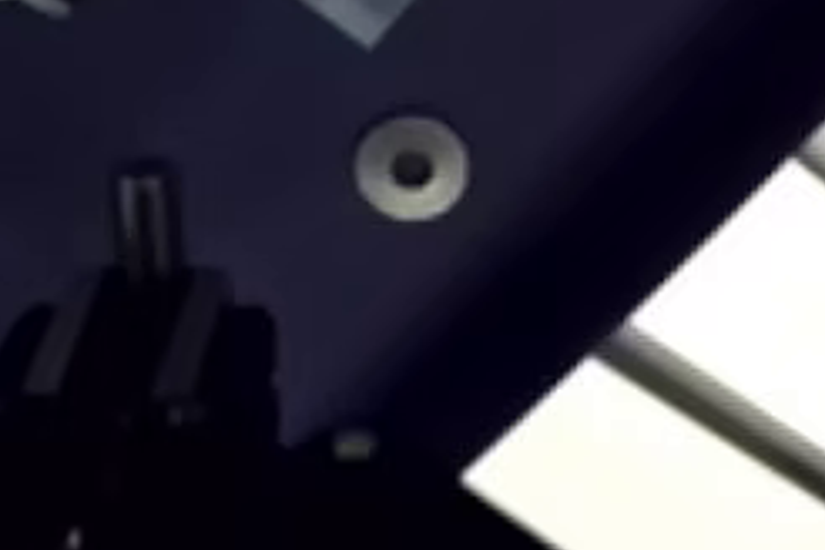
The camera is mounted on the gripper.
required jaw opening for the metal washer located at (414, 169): 1.7 cm
